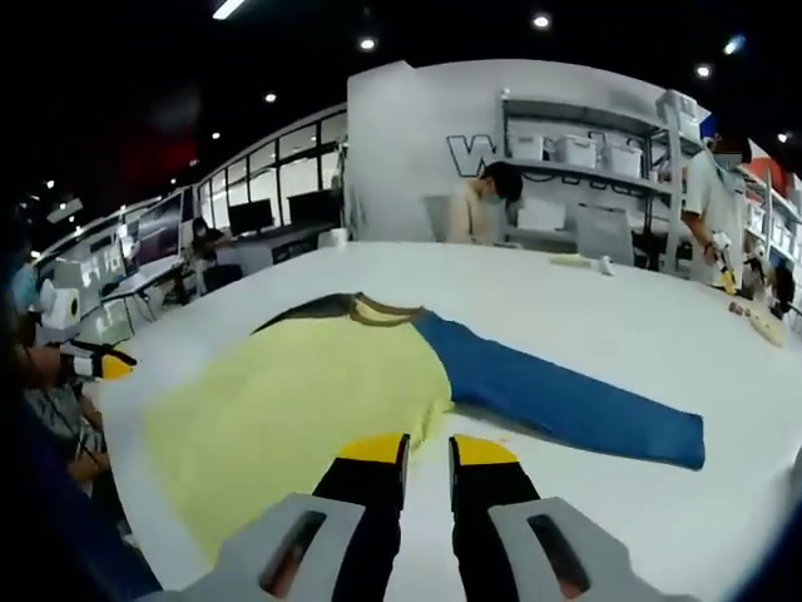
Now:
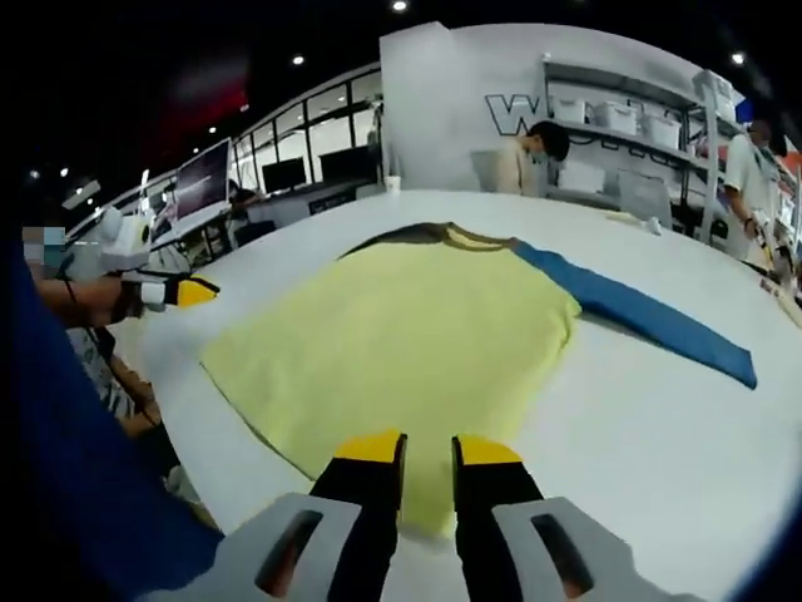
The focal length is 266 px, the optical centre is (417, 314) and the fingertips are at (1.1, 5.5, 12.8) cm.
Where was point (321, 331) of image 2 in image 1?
[214, 415]
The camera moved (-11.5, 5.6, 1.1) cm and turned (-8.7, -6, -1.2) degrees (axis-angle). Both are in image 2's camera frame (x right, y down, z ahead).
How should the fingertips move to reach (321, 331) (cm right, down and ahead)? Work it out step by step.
Same point in image 1: (214, 415)
Lens distortion: too large to triangulate
Depth by eye ~ 26.1 cm
Right of the camera ~ -9.9 cm
Down from the camera ~ 1.7 cm
From the fingertips = (right, down, depth) - fingertips = (-9.9, 1.7, 26.1) - (1.1, 5.5, 12.8) = (-11.0, -3.8, 13.3) cm
Would closing now pinch that exact spot? no
